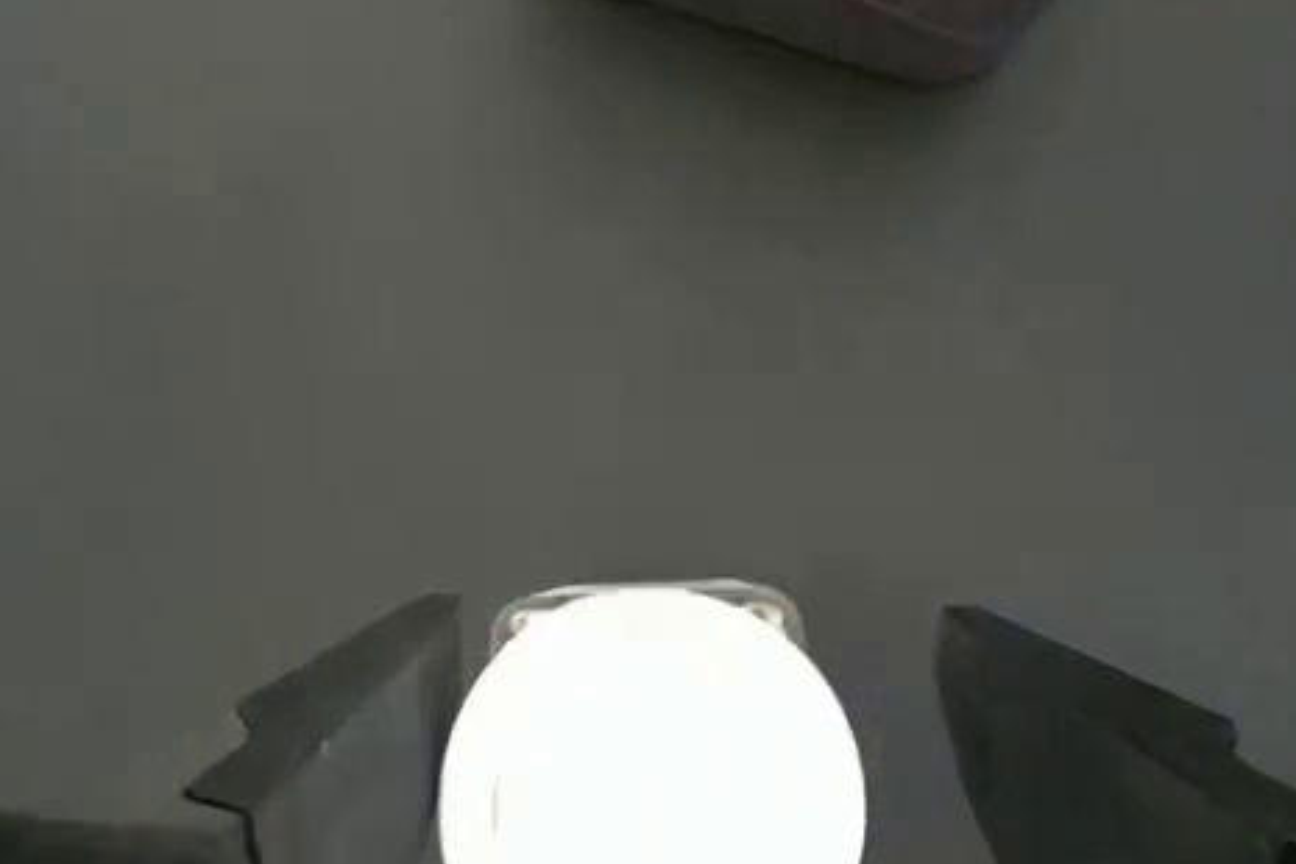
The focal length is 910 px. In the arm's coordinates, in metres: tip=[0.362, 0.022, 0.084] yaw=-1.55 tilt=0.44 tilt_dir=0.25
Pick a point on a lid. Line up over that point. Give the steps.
Lid: pixel (653, 781)
Spot straight below the gripper: (709, 632)
Error right in the picture: about -0.006 m
Error up in the picture: about -0.015 m
Picture right, in the arm's axes = (cos(yaw), sin(yaw)) = (cos(-1.55), sin(-1.55)) = (0.021, -1.000)
Picture up, in the arm's axes = (-sin(yaw), cos(yaw)) = (1.000, 0.021)
Move = error right * picture right + error up * picture up = -0.006 * (0.021, -1.000) + (-0.015) * (1.000, 0.021) = (-0.015, 0.006) m
Goal = tip + move = (0.362, 0.022) + (-0.015, 0.006) = (0.347, 0.028) m
Distance to move = sqrt((-0.015)^2 + 0.006^2) = 0.016 m
Already lined up (within 0.02 m)? 0.016 < 0.02, so yes
